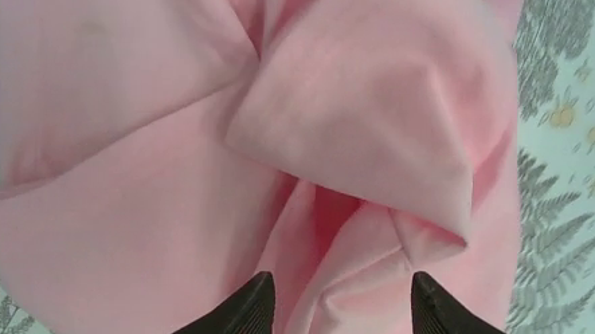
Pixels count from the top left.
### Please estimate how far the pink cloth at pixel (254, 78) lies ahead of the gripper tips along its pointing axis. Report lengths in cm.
~10.3 cm.

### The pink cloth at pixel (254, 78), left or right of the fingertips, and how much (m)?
Left 0.037 m.

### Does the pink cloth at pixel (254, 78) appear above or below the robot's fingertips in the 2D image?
Above.

